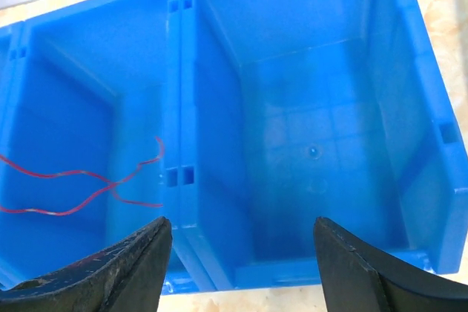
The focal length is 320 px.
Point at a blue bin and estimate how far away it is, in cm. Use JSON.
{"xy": [320, 131], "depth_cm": 29.4}
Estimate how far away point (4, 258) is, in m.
0.223
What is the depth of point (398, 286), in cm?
7.0
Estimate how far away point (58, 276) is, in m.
0.080
